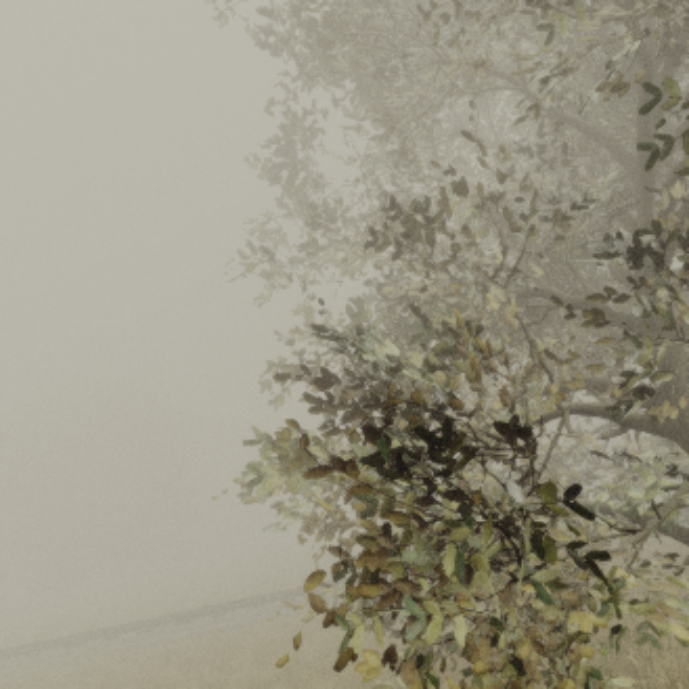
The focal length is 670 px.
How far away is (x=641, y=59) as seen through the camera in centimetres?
733

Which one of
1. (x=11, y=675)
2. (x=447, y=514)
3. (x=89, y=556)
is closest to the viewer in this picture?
(x=447, y=514)

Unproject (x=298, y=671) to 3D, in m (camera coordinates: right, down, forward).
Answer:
(-0.77, 6.67, 15.00)

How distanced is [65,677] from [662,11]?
850 inches

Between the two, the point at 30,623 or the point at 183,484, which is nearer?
the point at 30,623

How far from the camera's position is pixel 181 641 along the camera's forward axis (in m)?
23.2

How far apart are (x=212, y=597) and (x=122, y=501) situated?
82.3 ft

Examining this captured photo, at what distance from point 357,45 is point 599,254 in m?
6.28

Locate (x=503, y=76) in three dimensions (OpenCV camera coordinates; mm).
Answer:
(2479, -4146, 9683)

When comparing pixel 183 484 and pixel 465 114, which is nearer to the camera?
pixel 465 114

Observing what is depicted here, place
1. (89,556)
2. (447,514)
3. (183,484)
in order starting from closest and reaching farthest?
(447,514) → (89,556) → (183,484)

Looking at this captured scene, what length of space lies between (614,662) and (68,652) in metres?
20.3

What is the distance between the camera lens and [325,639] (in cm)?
1792

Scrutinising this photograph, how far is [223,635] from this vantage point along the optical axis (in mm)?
22611

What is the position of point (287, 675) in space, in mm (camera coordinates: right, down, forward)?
(-993, 6786, 15101)

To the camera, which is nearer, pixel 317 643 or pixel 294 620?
pixel 317 643

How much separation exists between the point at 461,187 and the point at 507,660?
13.1 feet

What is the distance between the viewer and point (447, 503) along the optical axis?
4975mm
